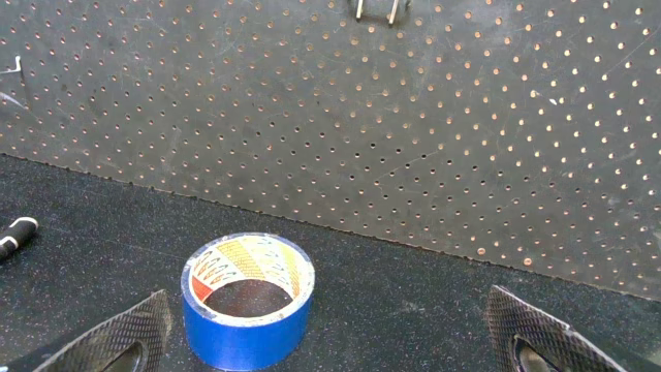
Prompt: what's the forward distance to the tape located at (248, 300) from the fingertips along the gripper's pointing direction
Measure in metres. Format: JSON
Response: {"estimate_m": 0.128}

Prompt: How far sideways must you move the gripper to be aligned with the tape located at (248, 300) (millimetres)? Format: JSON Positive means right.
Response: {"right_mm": -69}

